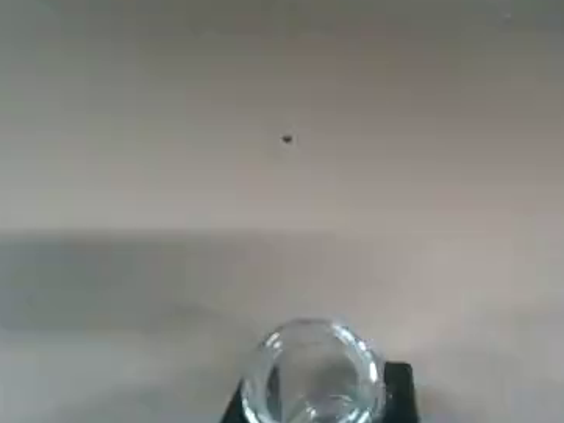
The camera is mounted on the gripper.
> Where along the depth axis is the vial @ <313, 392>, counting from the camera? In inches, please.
The vial @ <313, 392> appears at a camera distance of 5.5 in.
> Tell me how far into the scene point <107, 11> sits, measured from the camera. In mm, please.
The distance from the camera to point <107, 11> is 255 mm.
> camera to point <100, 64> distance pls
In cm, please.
Point <100, 64> appears at a camera distance of 24.3 cm.
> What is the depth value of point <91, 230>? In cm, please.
Point <91, 230> has a depth from the camera of 21.2 cm.
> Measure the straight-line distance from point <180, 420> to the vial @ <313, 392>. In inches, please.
Point <180, 420> and the vial @ <313, 392> are 2.3 in apart.
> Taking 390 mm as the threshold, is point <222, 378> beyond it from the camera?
No
